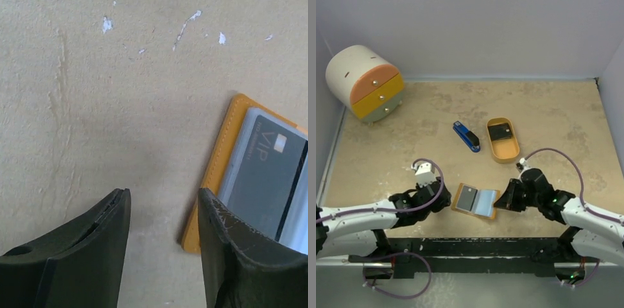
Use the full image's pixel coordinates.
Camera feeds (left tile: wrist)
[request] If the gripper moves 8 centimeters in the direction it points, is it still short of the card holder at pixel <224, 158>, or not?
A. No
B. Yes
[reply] A
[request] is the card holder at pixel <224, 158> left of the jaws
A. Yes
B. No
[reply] B
